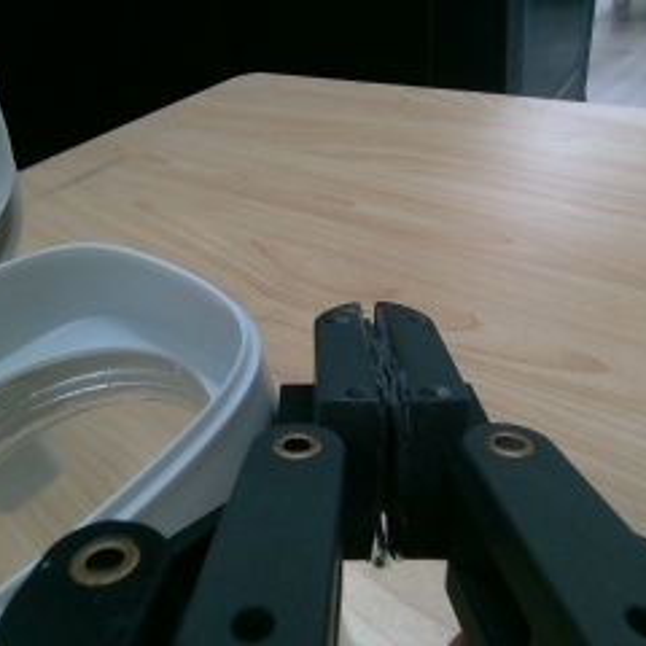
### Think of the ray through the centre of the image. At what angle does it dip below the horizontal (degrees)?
38

